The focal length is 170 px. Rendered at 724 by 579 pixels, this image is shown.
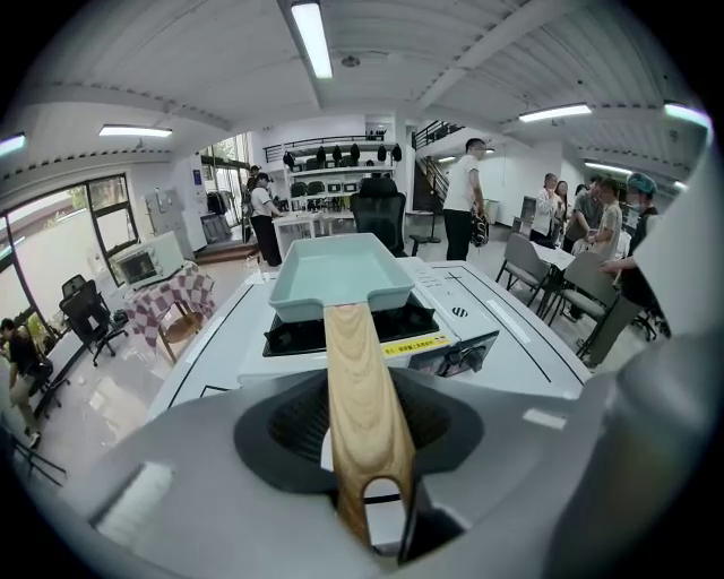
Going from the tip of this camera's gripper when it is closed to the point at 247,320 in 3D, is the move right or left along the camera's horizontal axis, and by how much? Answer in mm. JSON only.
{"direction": "left", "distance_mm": 259}

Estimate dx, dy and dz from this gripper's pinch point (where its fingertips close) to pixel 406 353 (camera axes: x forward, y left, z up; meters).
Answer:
(0.063, -0.045, -0.019)

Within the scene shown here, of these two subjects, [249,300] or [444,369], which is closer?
[444,369]

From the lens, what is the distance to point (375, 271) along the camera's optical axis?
21.4cm

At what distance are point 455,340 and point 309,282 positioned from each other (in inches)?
7.34

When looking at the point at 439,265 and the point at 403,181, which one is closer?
the point at 439,265

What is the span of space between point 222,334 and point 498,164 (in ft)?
21.219

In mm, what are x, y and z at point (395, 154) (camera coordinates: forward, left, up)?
(2343, -616, 2164)

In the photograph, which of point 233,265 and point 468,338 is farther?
point 233,265

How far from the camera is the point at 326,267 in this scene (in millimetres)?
231

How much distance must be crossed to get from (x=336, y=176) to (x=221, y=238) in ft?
12.528

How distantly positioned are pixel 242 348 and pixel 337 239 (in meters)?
0.276

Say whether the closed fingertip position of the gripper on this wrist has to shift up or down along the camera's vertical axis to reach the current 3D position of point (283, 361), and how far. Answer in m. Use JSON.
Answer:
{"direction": "down", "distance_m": 0.027}

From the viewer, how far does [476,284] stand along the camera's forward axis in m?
0.433

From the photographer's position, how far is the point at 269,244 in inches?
103.84

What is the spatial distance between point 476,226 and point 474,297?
4.890ft

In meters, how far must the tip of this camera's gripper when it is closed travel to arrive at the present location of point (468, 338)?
0.141

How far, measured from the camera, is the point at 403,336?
0.634ft

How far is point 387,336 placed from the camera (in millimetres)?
196

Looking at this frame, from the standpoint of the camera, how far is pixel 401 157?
237.3 centimetres

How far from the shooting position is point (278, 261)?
9.340 ft

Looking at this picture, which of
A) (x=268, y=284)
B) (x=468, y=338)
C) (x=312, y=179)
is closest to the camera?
(x=468, y=338)

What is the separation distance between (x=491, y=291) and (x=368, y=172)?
318.0cm

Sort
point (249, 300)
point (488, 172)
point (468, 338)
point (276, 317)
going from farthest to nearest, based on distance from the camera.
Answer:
point (488, 172) → point (249, 300) → point (276, 317) → point (468, 338)

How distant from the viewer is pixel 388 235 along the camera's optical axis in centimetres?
155.3

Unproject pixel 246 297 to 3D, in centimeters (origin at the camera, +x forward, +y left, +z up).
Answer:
(42.6, 31.2, -3.3)

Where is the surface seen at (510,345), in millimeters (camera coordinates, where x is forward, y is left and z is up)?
(241, -281, -109)
